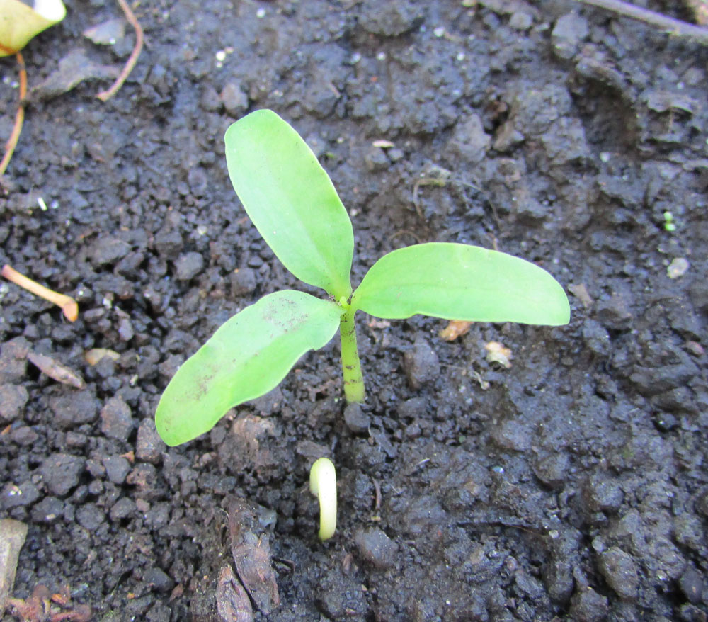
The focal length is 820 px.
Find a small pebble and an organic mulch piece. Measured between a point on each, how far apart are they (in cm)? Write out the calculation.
Small pebble: pixel (420, 364), depth ≈ 12.8 cm
Organic mulch piece: pixel (253, 555), depth ≈ 11.1 cm
Difference across the image ≈ 3.4 cm
Depth difference = 12.8 - 11.1 = 1.7 cm
Total distance = √(difference across the image² + depth difference²) = √(3.4² + 1.7²) = 3.8 cm
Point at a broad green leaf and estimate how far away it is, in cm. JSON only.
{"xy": [461, 287], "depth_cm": 10.1}
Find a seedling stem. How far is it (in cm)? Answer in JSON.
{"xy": [350, 358], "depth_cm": 11.7}
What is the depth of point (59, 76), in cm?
15.3
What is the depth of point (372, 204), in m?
0.147
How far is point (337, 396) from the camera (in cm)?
12.8
